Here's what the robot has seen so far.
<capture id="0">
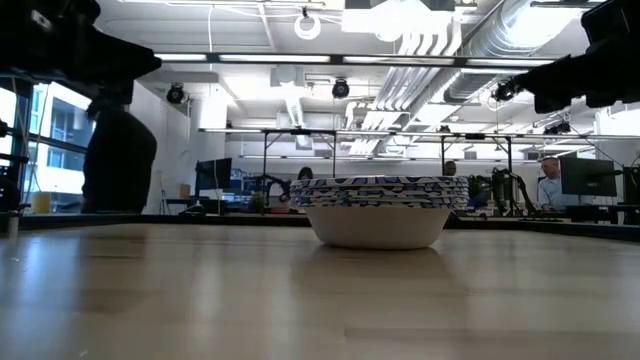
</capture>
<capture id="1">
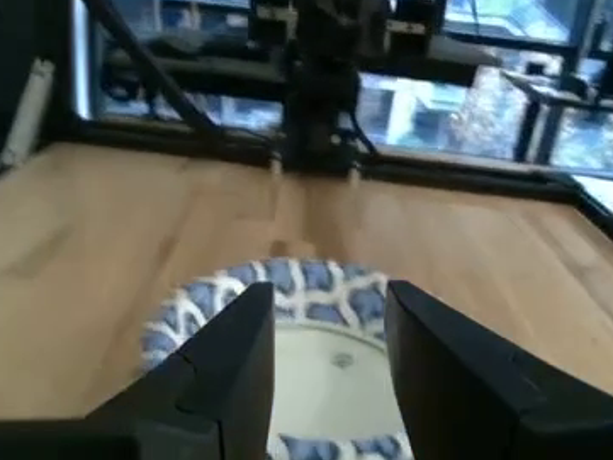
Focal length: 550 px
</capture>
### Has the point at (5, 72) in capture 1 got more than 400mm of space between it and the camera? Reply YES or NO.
YES

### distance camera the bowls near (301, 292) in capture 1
370mm

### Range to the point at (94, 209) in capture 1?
560mm

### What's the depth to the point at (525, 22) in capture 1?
3506mm

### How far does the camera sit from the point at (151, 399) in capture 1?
62mm

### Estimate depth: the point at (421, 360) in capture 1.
85mm

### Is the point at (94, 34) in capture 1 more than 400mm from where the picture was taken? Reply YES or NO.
YES

